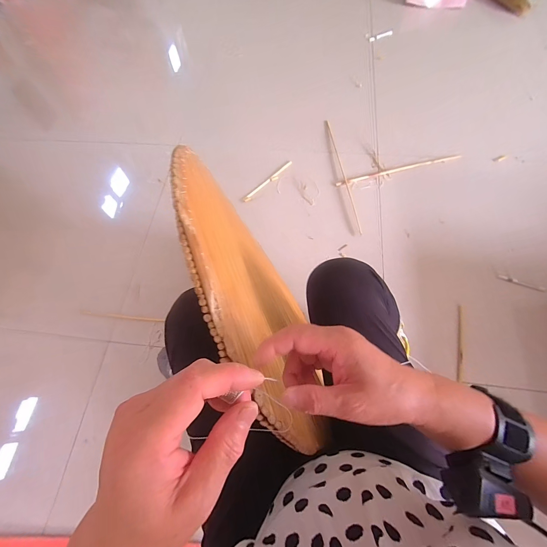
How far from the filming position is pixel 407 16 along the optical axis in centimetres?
145.5

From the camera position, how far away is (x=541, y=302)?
2.688ft

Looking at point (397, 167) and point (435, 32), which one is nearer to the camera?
point (397, 167)

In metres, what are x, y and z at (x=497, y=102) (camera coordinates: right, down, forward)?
(0.955, -0.730, 1.182)

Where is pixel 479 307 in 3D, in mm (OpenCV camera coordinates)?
(703, 114, 943)

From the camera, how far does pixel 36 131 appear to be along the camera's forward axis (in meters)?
2.014

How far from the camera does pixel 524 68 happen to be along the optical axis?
121.6 centimetres

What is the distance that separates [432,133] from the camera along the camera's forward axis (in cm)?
114.0

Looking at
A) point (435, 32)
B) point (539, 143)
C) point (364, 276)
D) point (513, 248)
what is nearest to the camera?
point (364, 276)

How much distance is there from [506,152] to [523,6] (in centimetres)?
84.8

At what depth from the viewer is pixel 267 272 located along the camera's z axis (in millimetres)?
610

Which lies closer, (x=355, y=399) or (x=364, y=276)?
(x=355, y=399)

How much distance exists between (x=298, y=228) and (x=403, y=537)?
0.800 m

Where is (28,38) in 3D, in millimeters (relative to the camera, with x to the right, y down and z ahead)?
(-1591, -1526, 1795)

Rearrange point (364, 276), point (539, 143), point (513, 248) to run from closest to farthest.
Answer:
1. point (364, 276)
2. point (513, 248)
3. point (539, 143)

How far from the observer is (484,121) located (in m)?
1.122

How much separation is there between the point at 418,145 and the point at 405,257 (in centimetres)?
53.2

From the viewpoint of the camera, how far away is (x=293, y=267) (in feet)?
2.935

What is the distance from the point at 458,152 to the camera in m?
1.033

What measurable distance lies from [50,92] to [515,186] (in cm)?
288.2

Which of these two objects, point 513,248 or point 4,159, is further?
point 4,159

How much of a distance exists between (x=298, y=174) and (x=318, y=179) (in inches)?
3.01

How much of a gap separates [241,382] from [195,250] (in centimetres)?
16.5
